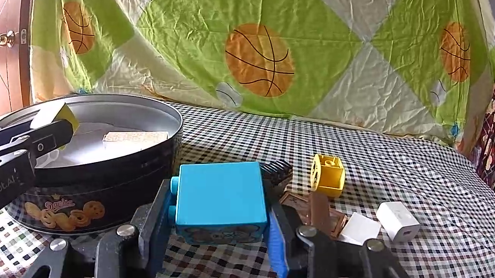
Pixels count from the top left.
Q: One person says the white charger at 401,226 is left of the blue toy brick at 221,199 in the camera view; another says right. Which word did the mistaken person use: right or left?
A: Left
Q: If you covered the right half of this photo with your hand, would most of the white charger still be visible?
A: No
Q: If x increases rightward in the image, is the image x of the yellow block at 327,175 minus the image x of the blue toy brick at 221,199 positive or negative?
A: Positive
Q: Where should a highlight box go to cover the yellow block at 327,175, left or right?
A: Right
